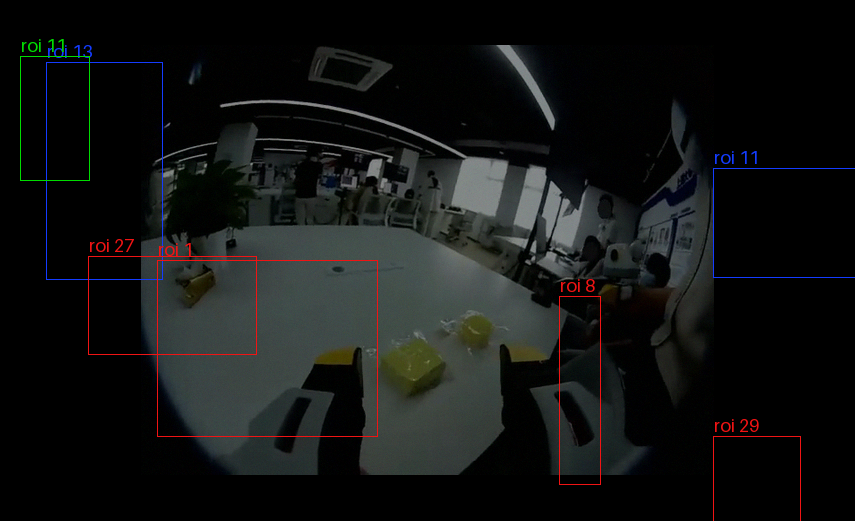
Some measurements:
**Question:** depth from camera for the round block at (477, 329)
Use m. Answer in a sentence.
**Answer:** I'd estimate 0.389 m.

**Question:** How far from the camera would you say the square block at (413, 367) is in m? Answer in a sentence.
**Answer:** The square block at (413, 367) sits about 0.257 m away.

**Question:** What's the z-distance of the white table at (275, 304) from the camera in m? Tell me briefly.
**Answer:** Around 0.318 m.

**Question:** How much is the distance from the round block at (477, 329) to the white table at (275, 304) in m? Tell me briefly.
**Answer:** Looks like 0.467 m.

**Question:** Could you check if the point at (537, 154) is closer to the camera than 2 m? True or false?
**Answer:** false

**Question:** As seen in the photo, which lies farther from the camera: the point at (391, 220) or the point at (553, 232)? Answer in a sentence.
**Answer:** The point at (391, 220) is farther.

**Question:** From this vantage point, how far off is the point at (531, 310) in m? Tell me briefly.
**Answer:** Depth: 0.606 m.

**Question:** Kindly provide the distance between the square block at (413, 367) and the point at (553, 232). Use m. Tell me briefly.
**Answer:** Close to 2.003 m.

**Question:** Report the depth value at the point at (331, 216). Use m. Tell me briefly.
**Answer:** About 2.918 m from the camera.

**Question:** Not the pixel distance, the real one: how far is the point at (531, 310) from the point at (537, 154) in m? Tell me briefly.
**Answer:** approx 5.052 m

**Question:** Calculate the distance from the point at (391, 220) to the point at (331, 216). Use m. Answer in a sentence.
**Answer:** That's roughly 1.108 m.

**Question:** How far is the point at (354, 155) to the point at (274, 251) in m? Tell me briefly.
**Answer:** Close to 3.136 m.

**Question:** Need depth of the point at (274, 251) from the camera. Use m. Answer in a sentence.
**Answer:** The depth is 0.538 m.

